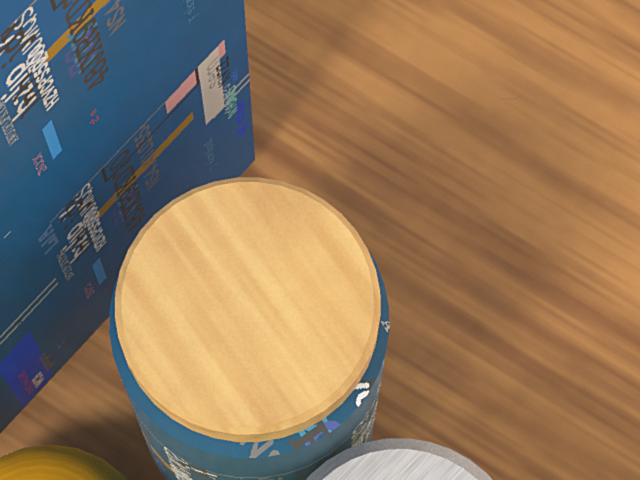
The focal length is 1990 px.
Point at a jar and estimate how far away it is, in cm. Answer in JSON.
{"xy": [249, 332], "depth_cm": 55.4}
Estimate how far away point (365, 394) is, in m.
0.570
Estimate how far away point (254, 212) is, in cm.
56.4
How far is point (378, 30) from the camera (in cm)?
74.4
